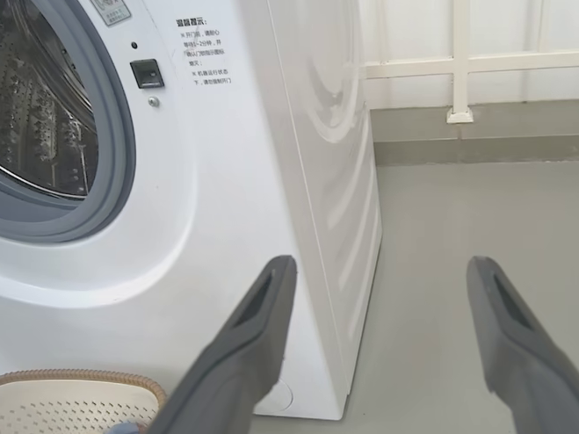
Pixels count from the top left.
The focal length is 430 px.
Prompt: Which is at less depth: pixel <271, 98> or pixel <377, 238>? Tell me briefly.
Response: Should be pixel <271, 98>.

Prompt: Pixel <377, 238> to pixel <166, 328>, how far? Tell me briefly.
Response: Just about 426 mm.

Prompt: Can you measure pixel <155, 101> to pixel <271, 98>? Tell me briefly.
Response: Straight line: 98 mm.

